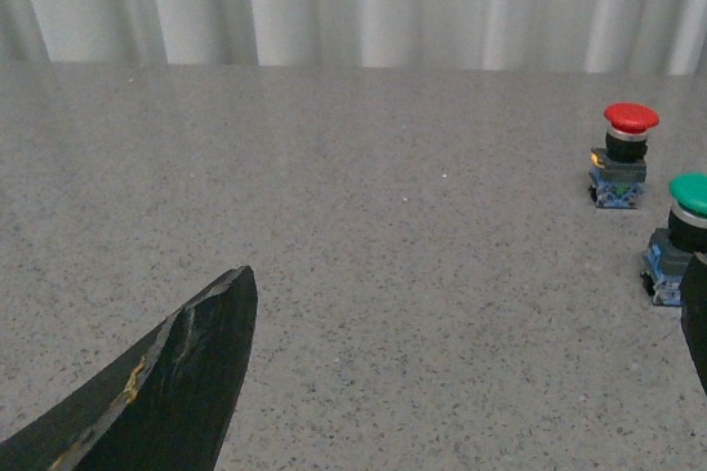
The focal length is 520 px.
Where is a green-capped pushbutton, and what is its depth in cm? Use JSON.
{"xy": [706, 195], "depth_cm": 27.9}
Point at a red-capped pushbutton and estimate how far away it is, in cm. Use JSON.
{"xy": [632, 118], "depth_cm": 36.7}
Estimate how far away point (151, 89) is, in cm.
61.6
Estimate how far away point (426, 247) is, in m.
0.356
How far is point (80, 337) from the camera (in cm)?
28.2
